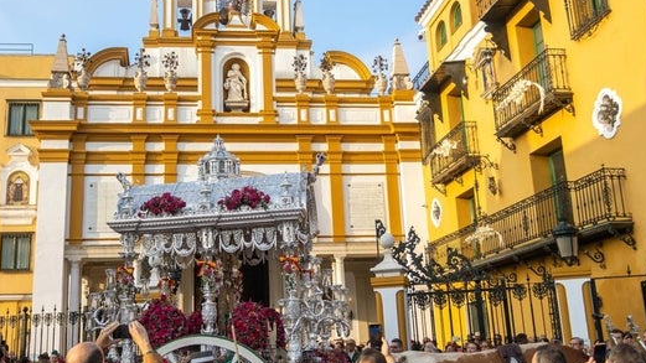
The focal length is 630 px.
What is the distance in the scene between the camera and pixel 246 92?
2331 centimetres

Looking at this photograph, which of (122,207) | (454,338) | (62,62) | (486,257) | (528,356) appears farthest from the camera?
(62,62)

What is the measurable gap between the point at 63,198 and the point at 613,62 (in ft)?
52.6

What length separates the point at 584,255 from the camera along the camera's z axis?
14.5 m

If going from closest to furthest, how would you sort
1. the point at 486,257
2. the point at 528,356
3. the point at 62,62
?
the point at 528,356 < the point at 486,257 < the point at 62,62

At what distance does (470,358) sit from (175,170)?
15.6m

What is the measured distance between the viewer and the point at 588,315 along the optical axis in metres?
11.6

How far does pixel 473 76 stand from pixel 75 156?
13.1 meters

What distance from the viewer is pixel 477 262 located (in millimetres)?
18182

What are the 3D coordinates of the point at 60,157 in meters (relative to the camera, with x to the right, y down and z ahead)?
(-8.73, -0.79, 20.44)

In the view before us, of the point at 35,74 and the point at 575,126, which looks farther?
the point at 35,74

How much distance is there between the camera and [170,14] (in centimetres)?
2432

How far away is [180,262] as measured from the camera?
11214mm

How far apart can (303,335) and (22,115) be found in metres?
19.6

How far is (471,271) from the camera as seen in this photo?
11.0 meters

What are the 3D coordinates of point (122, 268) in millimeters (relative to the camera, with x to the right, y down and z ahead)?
(-3444, 1487, 10584)

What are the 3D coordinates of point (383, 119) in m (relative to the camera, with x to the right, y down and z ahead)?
(2.19, -2.25, 23.52)

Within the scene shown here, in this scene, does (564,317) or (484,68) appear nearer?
(564,317)

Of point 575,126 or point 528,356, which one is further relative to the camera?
point 575,126

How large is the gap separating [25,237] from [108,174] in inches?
195

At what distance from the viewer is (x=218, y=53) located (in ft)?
75.7

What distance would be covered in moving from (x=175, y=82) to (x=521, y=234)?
12657 millimetres

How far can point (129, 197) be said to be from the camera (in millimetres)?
10764
